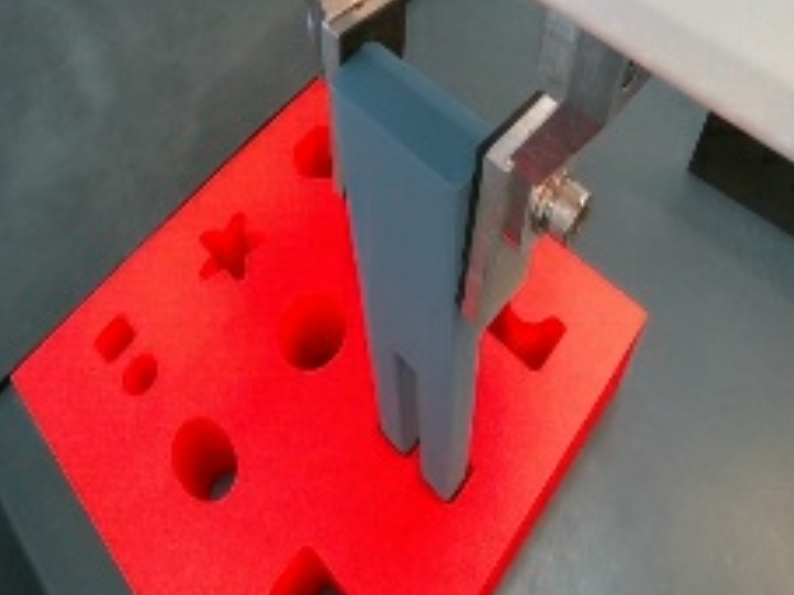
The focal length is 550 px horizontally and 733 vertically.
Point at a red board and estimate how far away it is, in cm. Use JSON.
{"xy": [229, 344], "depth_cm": 27.6}
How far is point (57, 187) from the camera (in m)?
0.34
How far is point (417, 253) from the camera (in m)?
0.14
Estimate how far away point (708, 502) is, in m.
0.27
